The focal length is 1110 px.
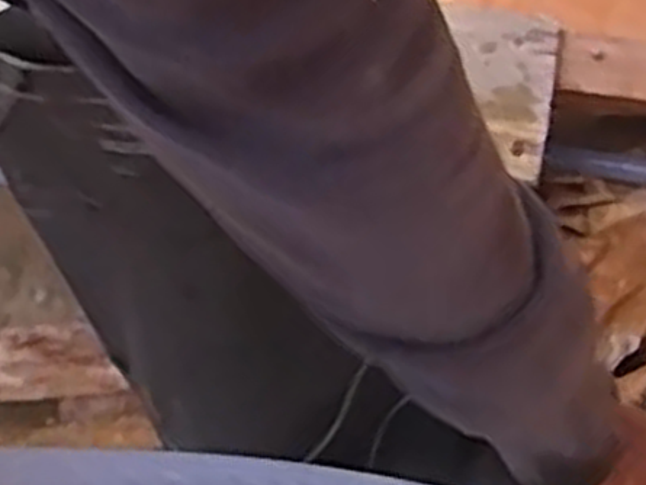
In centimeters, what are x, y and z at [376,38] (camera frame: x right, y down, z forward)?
(1.3, -4.9, 26.5)

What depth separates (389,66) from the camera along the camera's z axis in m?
0.27

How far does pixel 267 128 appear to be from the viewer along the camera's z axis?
0.27 meters

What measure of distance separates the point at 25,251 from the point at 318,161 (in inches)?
28.54

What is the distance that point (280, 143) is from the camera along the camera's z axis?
28.0 cm

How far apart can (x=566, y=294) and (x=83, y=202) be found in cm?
19.0

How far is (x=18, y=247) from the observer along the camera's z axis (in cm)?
96.7

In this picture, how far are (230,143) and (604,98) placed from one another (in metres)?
0.47

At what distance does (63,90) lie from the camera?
0.39m

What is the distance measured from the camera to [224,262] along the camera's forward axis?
0.40m

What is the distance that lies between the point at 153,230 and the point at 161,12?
0.19m

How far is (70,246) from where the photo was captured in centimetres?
46.6

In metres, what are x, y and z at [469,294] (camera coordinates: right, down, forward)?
(0.044, 0.015, 0.335)

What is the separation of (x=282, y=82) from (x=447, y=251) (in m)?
0.09

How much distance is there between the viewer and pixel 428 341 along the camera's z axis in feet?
1.16

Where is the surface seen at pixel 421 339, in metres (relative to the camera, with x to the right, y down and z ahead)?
(0.031, 0.030, 0.352)

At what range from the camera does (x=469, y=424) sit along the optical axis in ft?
1.29
